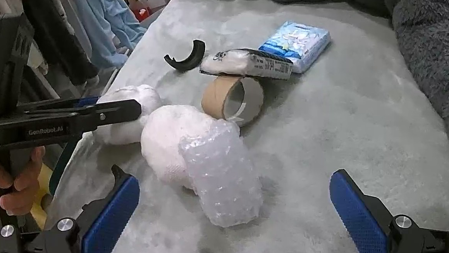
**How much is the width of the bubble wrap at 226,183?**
It measures about 35 mm.

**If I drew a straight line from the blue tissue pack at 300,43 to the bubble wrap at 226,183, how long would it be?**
About 177 mm apart.

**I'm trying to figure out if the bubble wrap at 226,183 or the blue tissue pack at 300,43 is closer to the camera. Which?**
The bubble wrap is closer.

